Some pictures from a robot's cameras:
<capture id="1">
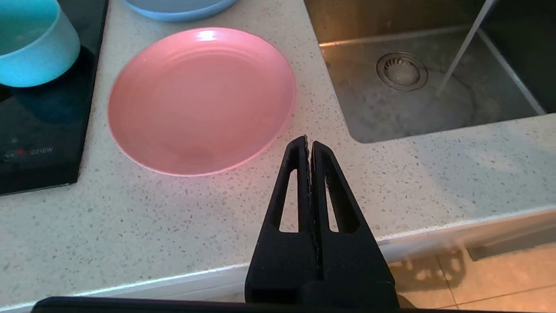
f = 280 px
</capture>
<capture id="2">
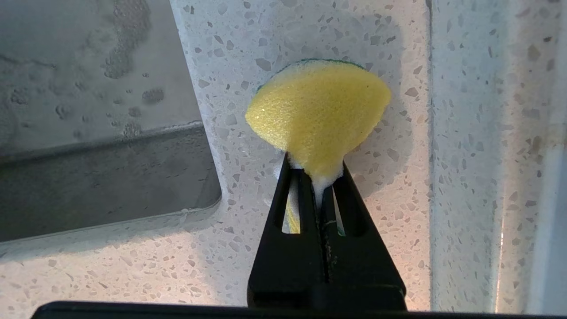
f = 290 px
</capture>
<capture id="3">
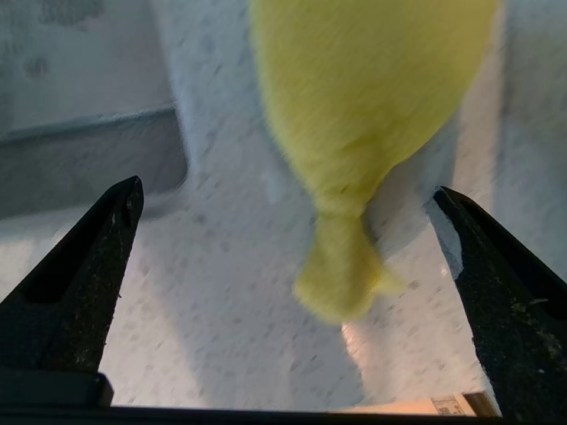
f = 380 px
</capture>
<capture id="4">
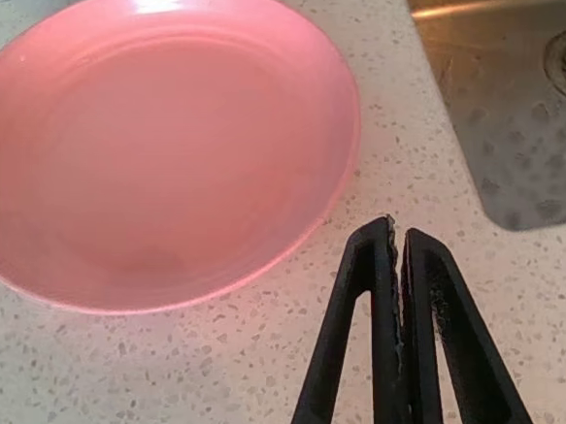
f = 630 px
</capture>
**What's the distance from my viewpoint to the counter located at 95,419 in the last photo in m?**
0.274

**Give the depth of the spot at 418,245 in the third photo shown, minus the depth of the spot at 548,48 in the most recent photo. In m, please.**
-0.486

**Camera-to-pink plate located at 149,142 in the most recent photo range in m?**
0.357

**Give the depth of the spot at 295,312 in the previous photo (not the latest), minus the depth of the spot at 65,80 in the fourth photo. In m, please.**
-0.233

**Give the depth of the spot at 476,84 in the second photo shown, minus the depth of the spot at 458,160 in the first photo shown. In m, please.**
-0.202

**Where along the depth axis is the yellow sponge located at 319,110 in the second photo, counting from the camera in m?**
0.100

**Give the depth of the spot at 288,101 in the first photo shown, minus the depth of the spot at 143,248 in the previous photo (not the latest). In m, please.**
0.175

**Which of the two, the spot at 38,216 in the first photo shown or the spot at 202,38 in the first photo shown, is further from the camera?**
spot at 202,38 in the first photo shown

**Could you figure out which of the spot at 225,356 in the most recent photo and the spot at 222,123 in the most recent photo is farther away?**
spot at 222,123 in the most recent photo

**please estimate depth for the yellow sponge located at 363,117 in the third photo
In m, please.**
0.105

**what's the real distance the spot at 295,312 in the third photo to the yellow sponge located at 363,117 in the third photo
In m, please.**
0.080

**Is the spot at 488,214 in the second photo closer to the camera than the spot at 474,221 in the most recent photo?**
Yes

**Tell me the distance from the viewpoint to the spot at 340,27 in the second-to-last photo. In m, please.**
0.098

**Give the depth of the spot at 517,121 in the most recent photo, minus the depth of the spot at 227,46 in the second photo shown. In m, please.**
0.475

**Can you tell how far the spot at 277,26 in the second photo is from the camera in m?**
0.109

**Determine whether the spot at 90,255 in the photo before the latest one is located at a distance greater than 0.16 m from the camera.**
No

